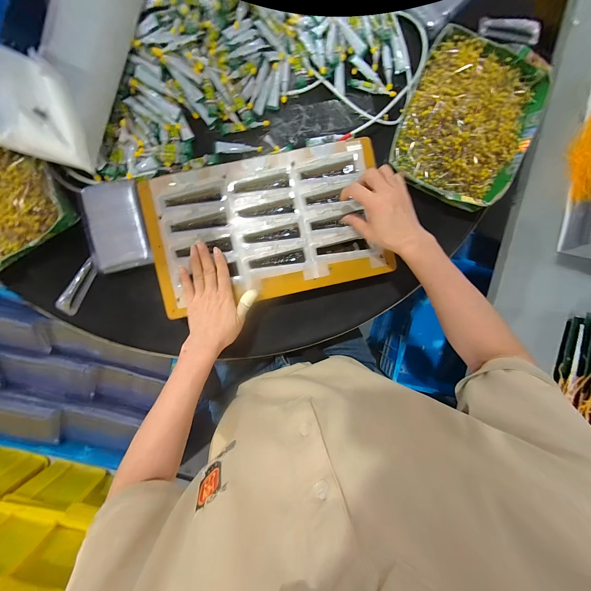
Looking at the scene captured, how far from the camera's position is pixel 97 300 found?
0.449 m

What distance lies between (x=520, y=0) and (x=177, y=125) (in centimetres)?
74.0

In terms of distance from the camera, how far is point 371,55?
0.443m

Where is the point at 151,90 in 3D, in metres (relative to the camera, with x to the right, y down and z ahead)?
(-0.241, -0.344, 0.420)

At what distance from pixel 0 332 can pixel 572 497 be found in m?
0.944

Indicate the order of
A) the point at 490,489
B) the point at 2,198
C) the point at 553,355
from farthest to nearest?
the point at 553,355
the point at 2,198
the point at 490,489

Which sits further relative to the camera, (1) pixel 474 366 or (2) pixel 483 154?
(2) pixel 483 154

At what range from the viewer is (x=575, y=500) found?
15.2 centimetres

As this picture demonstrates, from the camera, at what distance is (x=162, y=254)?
1.342ft

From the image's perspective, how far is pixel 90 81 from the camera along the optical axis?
37.9cm

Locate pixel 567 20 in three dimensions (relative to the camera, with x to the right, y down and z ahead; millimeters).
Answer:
(525, -532, 485)

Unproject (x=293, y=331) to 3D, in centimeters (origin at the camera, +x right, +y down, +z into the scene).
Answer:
(-0.3, 6.5, 46.0)

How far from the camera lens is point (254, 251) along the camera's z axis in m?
0.414

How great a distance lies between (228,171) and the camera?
1.344 ft

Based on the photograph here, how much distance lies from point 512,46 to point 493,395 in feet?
1.899

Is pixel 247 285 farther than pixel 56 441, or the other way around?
pixel 56 441

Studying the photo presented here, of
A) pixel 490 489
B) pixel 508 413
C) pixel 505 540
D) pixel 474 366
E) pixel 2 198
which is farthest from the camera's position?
pixel 2 198

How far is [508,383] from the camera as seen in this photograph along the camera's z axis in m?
0.266

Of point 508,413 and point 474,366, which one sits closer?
point 508,413

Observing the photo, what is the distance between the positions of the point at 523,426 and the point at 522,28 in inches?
26.94

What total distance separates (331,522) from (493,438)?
0.159 meters

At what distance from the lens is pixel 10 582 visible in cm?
40.6

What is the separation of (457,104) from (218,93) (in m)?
0.405
